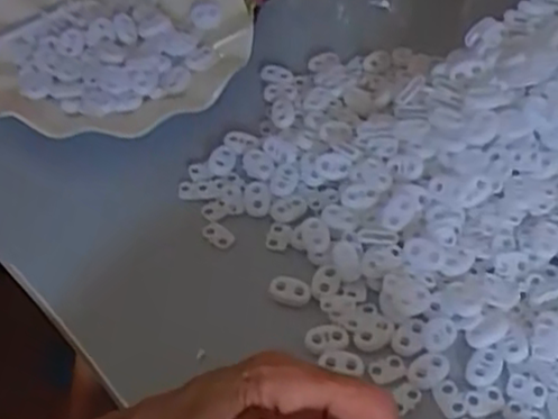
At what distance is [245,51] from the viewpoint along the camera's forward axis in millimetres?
541

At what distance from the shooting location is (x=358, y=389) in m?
0.33

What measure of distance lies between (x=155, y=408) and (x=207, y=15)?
0.32 metres

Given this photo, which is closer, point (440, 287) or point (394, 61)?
point (440, 287)

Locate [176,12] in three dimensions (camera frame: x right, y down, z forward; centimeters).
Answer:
(-7.3, -14.0, 58.4)

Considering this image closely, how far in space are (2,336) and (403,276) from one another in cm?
87.8

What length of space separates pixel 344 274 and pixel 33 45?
0.27 metres

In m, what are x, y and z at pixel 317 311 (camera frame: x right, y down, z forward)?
(0.020, 0.053, 0.431)

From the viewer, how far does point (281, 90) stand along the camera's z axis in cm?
54.5

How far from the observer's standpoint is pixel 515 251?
1.458ft

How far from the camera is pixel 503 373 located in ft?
1.34

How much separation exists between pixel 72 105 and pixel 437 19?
40.5 centimetres

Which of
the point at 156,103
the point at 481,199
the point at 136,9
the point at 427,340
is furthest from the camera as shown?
the point at 136,9

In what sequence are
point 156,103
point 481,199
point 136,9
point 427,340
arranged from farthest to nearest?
point 136,9 → point 156,103 → point 481,199 → point 427,340

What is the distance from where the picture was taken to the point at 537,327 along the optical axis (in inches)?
16.46

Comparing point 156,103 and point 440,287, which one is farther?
point 156,103

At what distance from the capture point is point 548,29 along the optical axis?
0.49 m

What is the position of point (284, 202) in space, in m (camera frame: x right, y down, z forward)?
(0.003, -0.004, 0.477)

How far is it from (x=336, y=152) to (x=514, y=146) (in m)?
0.10

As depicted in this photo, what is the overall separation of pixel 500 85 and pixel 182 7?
0.778 ft

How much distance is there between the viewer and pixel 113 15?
56.1 centimetres

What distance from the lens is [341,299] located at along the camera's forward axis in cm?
43.3

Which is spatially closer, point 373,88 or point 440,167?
point 440,167
